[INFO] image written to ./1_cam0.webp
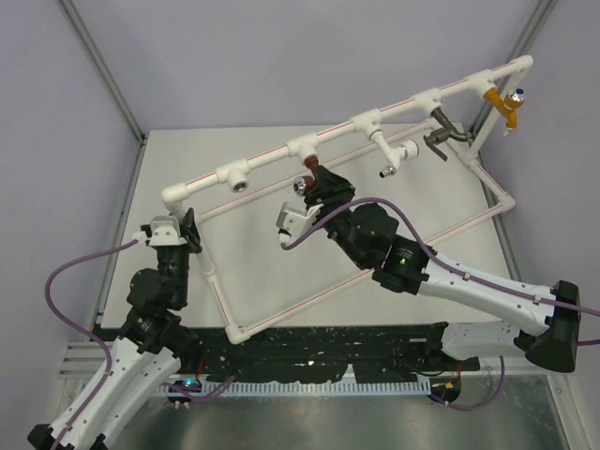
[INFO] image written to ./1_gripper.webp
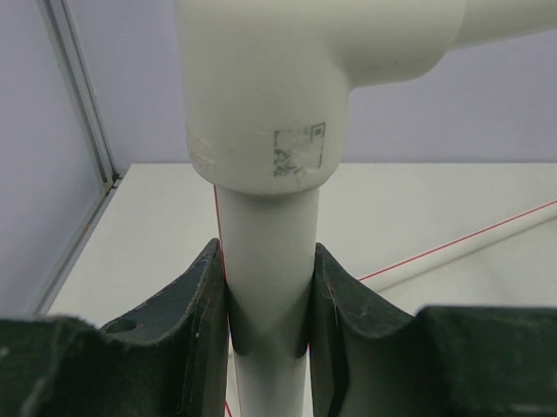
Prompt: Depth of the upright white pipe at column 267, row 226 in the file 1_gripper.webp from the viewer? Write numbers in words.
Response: Four inches

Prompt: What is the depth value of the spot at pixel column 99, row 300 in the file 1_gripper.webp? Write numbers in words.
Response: Twenty inches

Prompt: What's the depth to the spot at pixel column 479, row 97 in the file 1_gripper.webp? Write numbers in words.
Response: Twenty-six inches

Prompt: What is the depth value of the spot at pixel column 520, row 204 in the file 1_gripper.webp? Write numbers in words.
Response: Twenty-five inches

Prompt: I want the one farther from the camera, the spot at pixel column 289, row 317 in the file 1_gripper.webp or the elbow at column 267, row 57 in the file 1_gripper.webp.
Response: The spot at pixel column 289, row 317 in the file 1_gripper.webp

